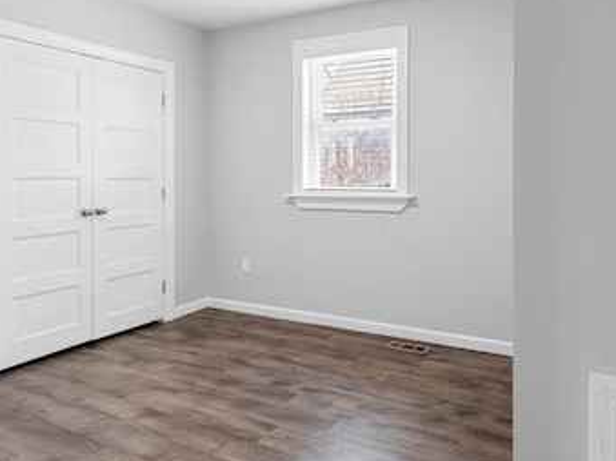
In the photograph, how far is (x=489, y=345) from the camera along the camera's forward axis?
3369mm

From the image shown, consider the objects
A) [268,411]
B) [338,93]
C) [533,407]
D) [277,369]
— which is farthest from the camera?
[338,93]

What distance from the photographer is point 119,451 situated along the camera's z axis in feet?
8.16

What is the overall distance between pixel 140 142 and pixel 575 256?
362cm

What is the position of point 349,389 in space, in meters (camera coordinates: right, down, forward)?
(0.26, 0.87, 2.95)

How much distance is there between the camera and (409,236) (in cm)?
367

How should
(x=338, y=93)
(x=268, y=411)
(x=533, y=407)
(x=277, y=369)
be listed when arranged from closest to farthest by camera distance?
(x=533, y=407)
(x=268, y=411)
(x=277, y=369)
(x=338, y=93)

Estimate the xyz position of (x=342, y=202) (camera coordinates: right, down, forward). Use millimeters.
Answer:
(292, -232, 3970)

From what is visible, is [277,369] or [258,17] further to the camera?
[258,17]

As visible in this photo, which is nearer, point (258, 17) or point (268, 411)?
point (268, 411)

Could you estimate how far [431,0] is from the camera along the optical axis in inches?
132

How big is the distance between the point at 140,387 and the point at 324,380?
103 cm

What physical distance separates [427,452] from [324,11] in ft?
10.5

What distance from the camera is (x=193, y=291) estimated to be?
4765 millimetres

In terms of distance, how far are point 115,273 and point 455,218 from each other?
99.9 inches

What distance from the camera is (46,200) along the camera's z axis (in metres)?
3.63

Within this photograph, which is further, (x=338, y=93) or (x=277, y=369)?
(x=338, y=93)

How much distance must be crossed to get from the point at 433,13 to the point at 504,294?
6.63ft

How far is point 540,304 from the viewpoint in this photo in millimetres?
1340

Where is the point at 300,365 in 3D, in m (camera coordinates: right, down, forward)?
(-0.01, 0.83, 3.36)

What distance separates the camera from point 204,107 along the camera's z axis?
466 cm

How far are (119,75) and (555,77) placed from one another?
3.47 metres

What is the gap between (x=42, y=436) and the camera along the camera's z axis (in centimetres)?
268
